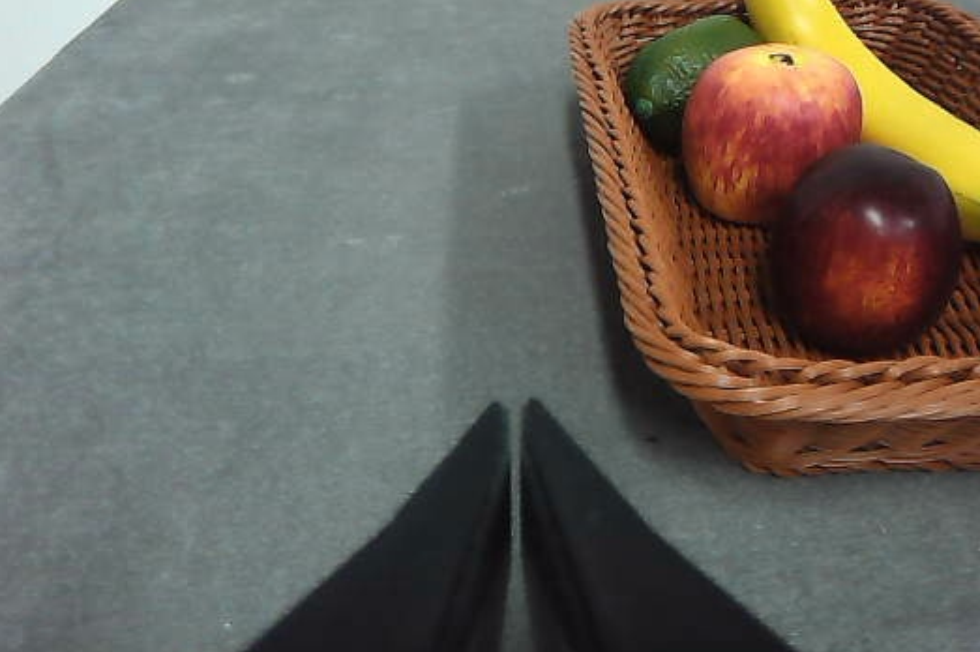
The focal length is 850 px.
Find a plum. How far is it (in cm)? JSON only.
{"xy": [864, 246], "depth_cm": 26.5}
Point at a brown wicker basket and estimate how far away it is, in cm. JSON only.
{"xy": [729, 355], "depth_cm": 21.8}
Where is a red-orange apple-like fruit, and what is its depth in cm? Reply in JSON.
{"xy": [769, 128], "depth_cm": 32.3}
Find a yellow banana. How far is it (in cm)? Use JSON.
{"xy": [876, 90], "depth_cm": 36.7}
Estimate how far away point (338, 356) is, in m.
0.312
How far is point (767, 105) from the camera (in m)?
0.323
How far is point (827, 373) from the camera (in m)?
0.216
